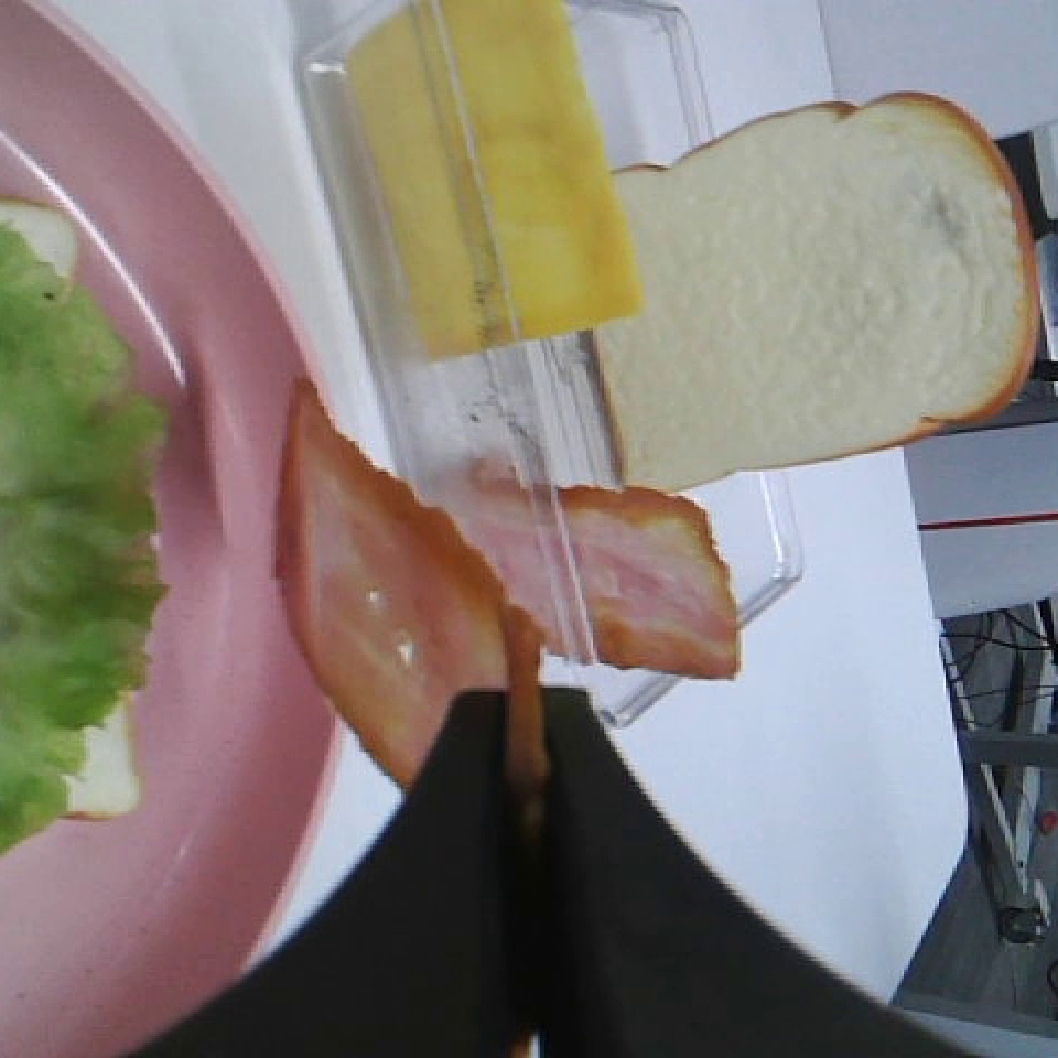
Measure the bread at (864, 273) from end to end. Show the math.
Physical size ≈ 12.9 cm
Edge pixels: (598, 329), (1029, 239)
Size in the image = √((1029 - 598)² + (329 - 239)²) = 440 px
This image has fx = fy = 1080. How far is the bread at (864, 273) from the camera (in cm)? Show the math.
Distance = focal length × physical size / size in the image = 1080 × 12.9 / 440 = 31.7 cm
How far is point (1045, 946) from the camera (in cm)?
332.7
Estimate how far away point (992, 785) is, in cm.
306.6
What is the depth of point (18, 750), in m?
0.177
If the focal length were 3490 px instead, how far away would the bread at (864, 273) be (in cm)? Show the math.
Distance = focal length × physical size / size in the image = 3490 × 12.9 / 440 = 102.3 cm
